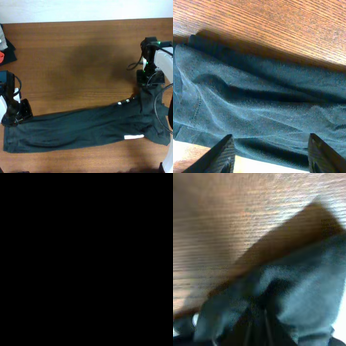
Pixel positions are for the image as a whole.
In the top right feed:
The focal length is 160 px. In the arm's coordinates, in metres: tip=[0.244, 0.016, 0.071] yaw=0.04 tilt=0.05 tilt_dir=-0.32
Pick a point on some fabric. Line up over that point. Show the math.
Fabric: at (286, 105)
Going straight down, the gripper lands at: (268, 89)
Gap right in the image ≈ 0.017 m
Gap up in the image ≈ -0.016 m
Image right, in the arm's axes = (cos(yaw), sin(yaw)) = (cos(0.04), sin(0.04)) = (0.999, 0.040)
Image up, in the arm's axes = (-sin(yaw), cos(yaw)) = (-0.040, 0.999)
Move = gap right × image right + gap up × image up = 0.017 × (0.999, 0.040) + (-0.016) × (-0.040, 0.999) = (0.018, -0.015) m
Goal = tip + move = (0.244, 0.016) + (0.018, -0.015) = (0.262, 0.001) m
Distance to move = √(0.018² + (-0.015)²) = 0.023 m
Lined up already (within 0.02 m)? 0.023 ≥ 0.02, so no
